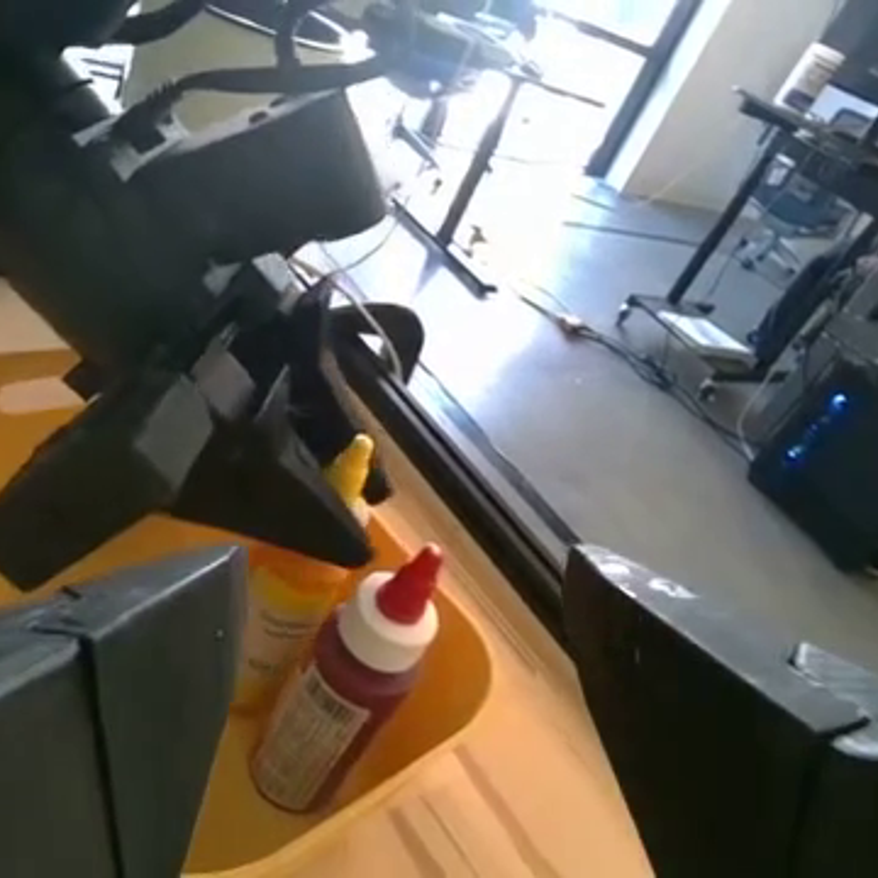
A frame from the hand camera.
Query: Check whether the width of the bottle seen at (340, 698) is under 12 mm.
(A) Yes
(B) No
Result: (B)
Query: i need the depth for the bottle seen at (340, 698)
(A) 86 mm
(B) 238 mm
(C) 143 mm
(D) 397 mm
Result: (B)
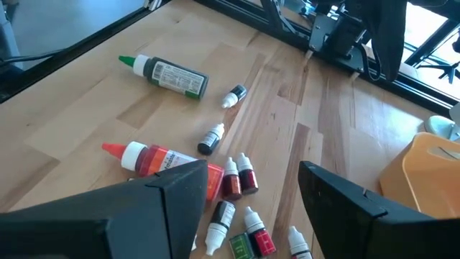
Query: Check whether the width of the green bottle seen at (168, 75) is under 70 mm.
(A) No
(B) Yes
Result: (B)
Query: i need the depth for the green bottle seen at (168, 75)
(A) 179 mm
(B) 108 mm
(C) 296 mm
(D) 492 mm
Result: (C)
